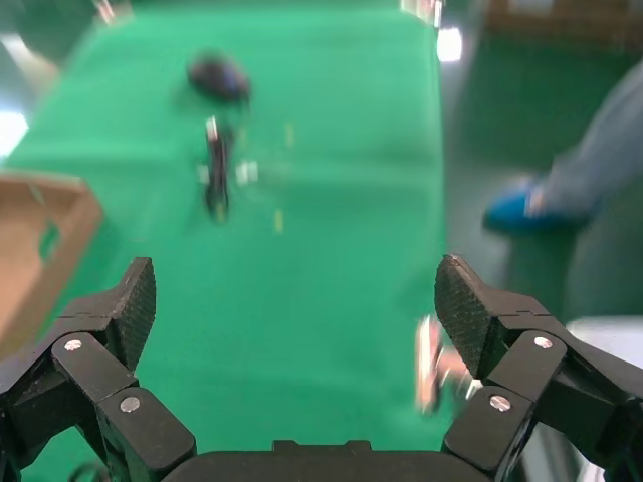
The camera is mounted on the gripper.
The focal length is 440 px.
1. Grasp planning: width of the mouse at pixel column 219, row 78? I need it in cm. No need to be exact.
6 cm
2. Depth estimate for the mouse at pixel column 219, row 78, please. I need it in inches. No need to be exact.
24 in
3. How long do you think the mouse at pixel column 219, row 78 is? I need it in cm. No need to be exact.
9 cm
